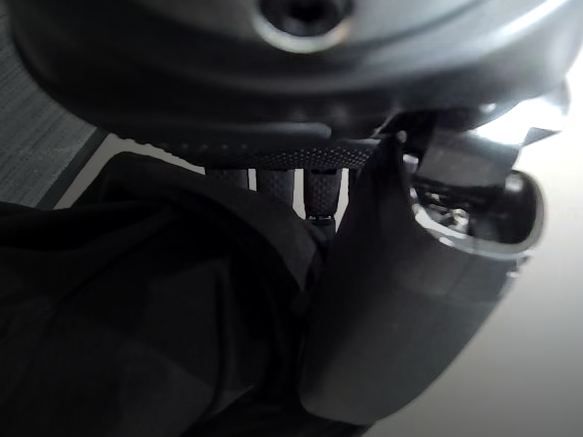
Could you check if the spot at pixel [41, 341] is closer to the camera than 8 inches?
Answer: Yep
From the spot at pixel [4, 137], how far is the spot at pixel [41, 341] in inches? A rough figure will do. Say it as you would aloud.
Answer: Twenty-nine inches
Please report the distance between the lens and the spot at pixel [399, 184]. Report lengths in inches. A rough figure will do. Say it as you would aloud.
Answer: Two inches
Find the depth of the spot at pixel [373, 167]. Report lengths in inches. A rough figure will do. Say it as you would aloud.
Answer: Three inches
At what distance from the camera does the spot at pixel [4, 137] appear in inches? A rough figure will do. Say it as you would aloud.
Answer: Twenty-four inches
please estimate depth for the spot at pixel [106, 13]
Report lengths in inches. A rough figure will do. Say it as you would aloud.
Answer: Two inches
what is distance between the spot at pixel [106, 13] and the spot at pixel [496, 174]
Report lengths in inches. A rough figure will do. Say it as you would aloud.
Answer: Three inches
